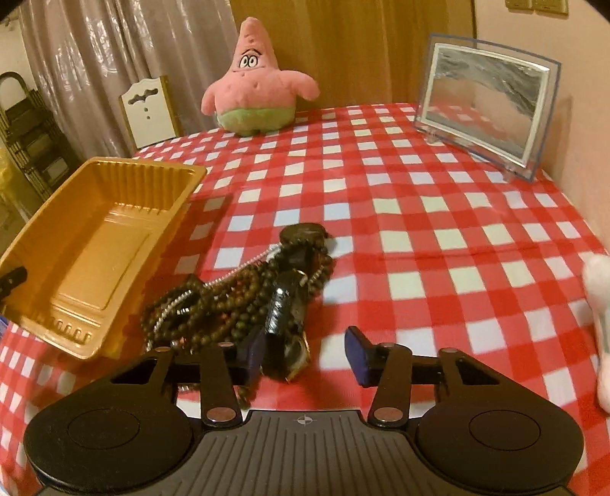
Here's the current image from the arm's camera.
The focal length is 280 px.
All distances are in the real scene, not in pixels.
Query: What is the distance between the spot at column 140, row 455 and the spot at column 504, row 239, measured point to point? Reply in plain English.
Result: That's roughly 30.9 centimeters.
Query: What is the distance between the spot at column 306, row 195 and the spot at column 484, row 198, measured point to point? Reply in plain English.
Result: That's roughly 21.7 centimeters.
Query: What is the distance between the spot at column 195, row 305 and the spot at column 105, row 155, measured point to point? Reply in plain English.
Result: That's roughly 209.8 centimeters.
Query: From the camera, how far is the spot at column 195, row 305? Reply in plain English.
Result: Approximately 21.8 centimeters.
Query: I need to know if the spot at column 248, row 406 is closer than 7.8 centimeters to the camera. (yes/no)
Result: No
